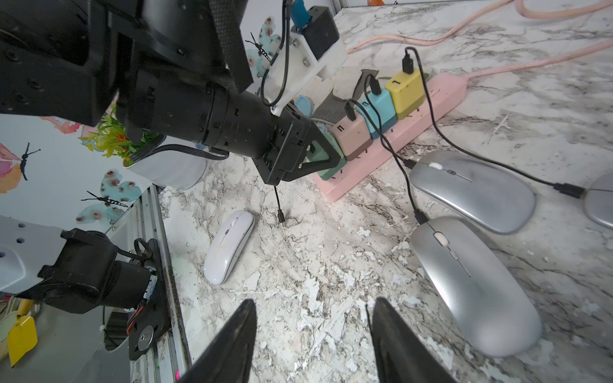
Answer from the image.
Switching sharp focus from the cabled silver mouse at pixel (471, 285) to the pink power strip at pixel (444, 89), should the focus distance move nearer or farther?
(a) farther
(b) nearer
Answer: (a)
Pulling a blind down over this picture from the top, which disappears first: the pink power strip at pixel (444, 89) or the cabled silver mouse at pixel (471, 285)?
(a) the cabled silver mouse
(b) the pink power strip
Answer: (b)
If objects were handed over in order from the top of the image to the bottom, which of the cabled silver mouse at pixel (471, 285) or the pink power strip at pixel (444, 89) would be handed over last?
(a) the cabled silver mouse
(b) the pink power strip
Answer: (a)
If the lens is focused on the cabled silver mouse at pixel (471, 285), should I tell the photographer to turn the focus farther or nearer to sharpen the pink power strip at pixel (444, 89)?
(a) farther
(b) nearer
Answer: (a)
